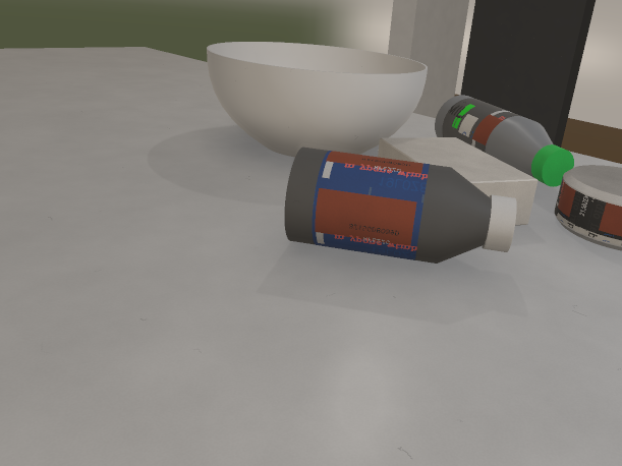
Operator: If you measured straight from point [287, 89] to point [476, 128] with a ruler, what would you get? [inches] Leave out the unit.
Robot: 6.7
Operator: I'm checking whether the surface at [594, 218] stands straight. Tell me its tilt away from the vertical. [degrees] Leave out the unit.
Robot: 0
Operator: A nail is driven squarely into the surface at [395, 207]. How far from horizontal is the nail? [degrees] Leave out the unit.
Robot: 23
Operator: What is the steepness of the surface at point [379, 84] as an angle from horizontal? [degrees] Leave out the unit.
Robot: 88
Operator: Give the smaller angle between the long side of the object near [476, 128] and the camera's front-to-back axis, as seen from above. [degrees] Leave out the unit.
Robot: 18
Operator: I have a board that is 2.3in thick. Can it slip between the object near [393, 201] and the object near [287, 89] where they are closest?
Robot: Yes
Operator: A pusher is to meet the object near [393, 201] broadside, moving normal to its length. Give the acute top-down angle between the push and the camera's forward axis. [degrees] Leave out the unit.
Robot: 14
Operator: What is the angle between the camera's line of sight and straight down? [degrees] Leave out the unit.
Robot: 66
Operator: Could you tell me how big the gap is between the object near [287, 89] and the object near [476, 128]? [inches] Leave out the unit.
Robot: 1.2
